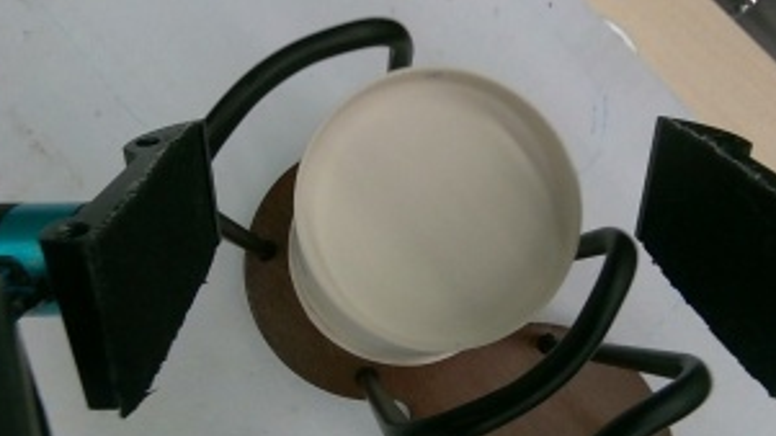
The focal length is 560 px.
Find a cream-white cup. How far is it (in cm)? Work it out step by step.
Location: (436, 223)
Endpoints: (435, 68), (435, 359)
Span in the image = 359 - 68 = 291 px
Actual span ≈ 5.5 cm
Distance = focal length * actual span / span in the image = 560 * 5.5 / 291 = 10.6 cm
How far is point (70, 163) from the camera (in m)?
0.238
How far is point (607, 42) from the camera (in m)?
0.268
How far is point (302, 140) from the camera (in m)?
0.248
